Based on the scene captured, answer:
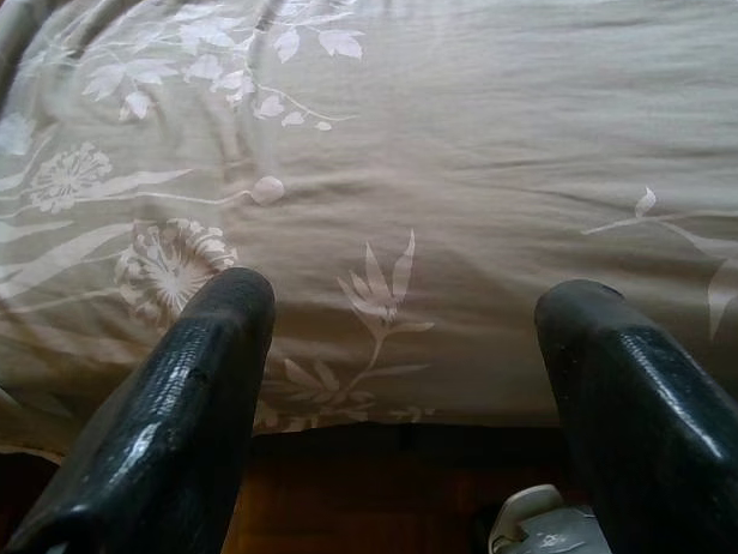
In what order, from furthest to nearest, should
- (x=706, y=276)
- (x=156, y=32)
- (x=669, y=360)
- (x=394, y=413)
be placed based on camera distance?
(x=156, y=32) → (x=394, y=413) → (x=706, y=276) → (x=669, y=360)

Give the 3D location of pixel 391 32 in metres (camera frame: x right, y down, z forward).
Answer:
(0.017, -0.187, 0.367)

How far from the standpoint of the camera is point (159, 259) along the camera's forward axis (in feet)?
0.98

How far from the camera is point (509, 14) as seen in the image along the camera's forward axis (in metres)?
0.36

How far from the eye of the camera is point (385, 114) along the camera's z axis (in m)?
0.33

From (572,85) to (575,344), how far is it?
11.63 inches

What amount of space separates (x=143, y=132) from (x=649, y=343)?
0.35 meters

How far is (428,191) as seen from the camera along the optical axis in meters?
0.30

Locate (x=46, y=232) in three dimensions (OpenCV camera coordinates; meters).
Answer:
(-0.211, -0.029, 0.312)

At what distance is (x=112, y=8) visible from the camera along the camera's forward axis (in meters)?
0.41

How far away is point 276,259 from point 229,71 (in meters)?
0.17

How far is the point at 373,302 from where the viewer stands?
28.2cm

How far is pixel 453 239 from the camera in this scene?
28.3 cm

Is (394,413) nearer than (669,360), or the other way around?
(669,360)

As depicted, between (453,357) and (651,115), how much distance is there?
200mm

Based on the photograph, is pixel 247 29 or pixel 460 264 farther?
pixel 247 29

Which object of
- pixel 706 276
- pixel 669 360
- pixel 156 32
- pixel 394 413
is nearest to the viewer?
pixel 669 360

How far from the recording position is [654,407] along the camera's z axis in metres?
0.06

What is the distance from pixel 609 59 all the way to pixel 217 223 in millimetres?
289

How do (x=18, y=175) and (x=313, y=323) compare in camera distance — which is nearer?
(x=313, y=323)

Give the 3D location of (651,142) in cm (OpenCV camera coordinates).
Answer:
(17.4, -8.3, 29.5)

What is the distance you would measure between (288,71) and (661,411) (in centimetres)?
35.7

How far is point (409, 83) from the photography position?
340mm
